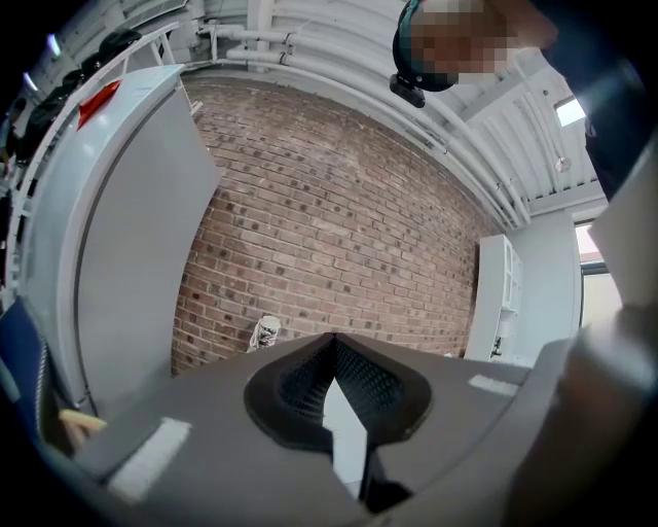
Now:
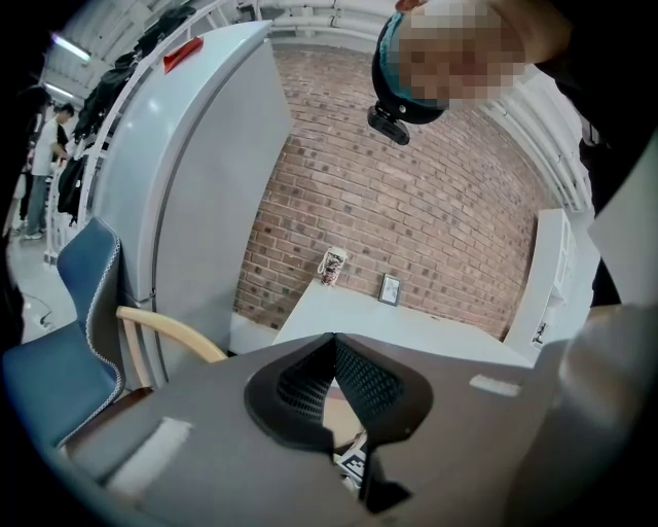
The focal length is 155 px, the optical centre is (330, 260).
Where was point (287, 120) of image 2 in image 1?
[212, 173]
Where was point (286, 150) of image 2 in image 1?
[214, 205]
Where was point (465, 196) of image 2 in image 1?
[403, 242]
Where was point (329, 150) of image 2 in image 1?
[260, 206]
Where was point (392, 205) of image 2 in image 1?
[327, 263]
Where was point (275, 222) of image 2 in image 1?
[202, 288]
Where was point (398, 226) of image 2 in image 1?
[335, 284]
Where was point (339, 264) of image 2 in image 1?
[272, 335]
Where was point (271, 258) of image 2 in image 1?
[203, 327]
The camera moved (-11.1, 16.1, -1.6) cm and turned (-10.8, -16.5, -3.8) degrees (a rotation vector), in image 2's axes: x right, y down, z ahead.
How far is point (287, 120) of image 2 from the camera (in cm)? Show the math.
Match in image 1: (212, 173)
Lens distortion: too large to triangulate
Depth ≈ 56.9 cm
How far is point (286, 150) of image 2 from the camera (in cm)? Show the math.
Match in image 1: (214, 205)
Lens distortion: too large to triangulate
Depth ≈ 71.9 cm
